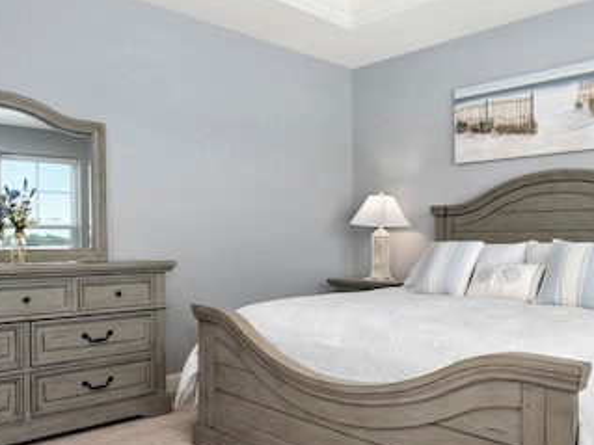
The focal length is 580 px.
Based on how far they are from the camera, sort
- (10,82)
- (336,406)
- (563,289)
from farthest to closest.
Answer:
(10,82)
(563,289)
(336,406)

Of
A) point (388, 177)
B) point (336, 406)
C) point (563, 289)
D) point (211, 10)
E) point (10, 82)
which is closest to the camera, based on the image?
point (336, 406)

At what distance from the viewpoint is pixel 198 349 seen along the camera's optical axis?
2.84 metres

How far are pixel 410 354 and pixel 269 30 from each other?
3.04m

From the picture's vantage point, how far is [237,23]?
418 centimetres

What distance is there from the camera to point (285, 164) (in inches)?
180

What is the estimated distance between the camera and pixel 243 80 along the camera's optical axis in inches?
171

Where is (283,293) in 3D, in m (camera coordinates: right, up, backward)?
(-0.09, -0.56, -4.51)

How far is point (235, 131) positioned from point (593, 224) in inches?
98.5

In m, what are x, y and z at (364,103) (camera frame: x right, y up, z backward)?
(0.59, 1.00, -4.96)

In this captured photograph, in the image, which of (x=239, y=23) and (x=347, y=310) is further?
(x=239, y=23)

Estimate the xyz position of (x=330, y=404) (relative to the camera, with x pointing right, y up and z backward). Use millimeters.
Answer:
(128, -678, -2089)

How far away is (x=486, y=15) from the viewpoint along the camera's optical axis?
3.80m

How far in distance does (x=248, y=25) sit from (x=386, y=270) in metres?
1.99

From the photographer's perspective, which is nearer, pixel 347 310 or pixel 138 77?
pixel 347 310

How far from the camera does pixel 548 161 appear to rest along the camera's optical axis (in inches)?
142

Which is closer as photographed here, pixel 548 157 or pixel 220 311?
pixel 220 311

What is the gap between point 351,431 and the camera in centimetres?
202

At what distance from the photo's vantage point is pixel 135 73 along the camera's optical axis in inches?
151

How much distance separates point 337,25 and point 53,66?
1.80 meters

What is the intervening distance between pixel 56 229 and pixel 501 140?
9.26 ft

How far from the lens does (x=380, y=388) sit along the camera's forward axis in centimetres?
189

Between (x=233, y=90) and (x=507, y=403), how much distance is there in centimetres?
330
